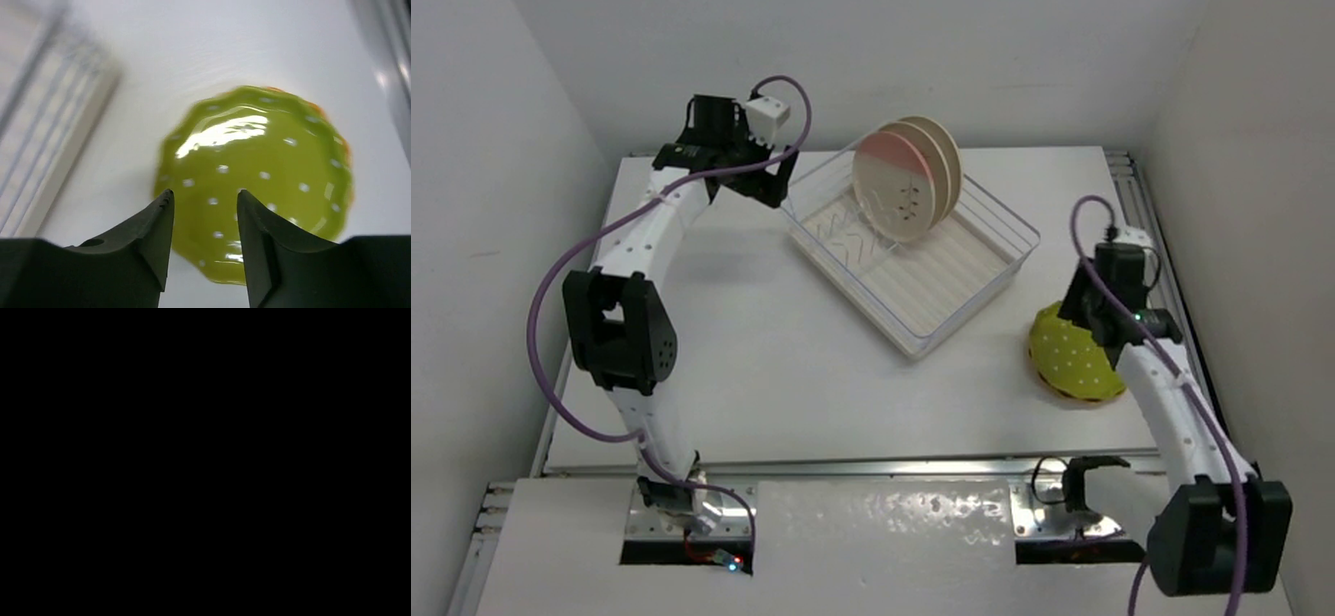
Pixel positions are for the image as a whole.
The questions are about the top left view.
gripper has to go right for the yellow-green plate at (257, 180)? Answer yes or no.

Yes

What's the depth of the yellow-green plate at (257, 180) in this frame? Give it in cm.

25.8

